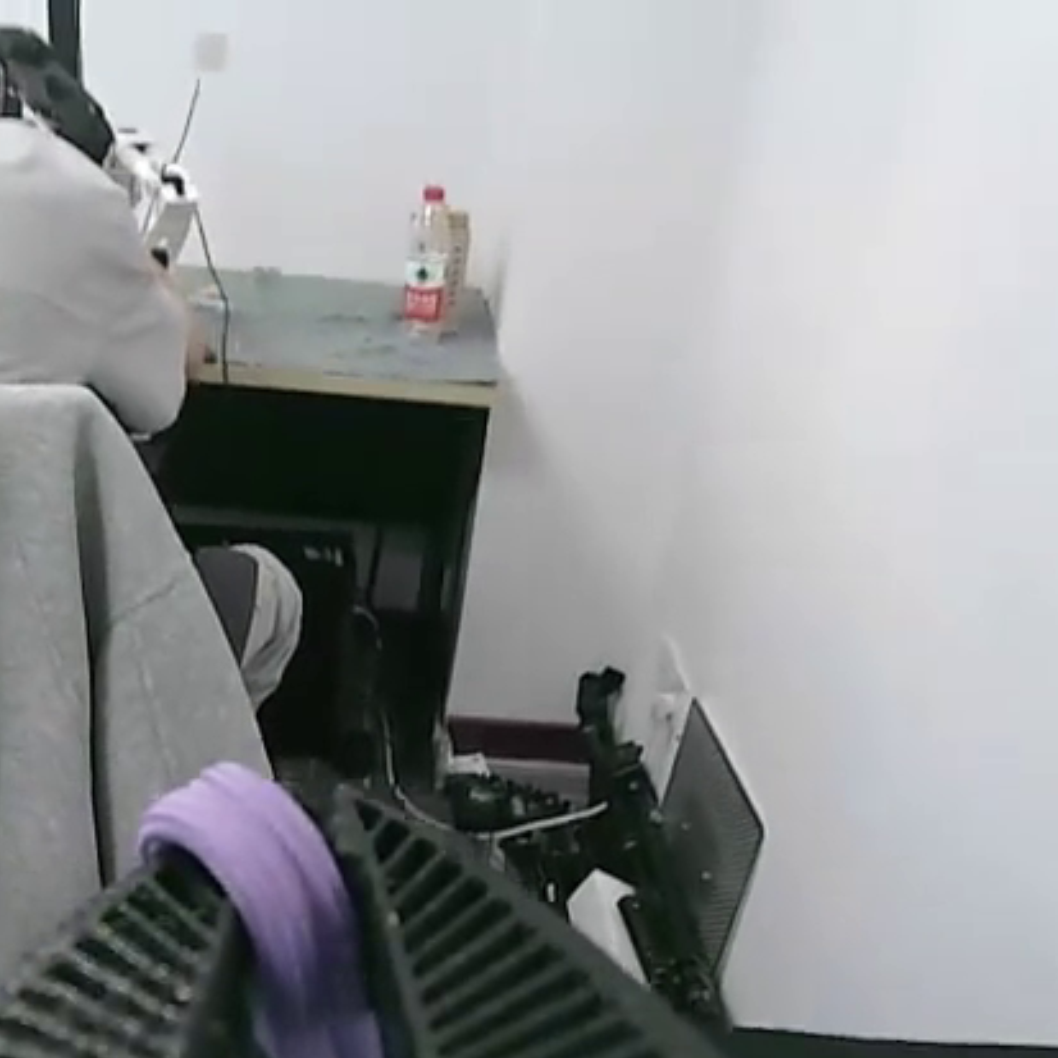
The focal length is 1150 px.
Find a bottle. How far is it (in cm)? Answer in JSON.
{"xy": [431, 229], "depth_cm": 170.8}
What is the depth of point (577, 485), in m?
1.80
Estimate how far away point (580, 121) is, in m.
1.63
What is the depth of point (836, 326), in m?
1.17
